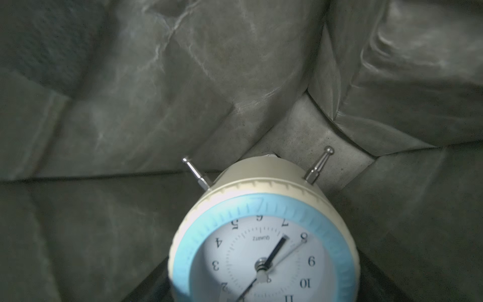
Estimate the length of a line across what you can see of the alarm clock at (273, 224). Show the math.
Actual size ≈ 6.8 cm
Endpoints: (180, 224), (345, 224)
Size in pixels = 345 - 180 = 165 px
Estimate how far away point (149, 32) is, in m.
0.092
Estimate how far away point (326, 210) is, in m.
0.067
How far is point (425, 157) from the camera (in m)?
0.191
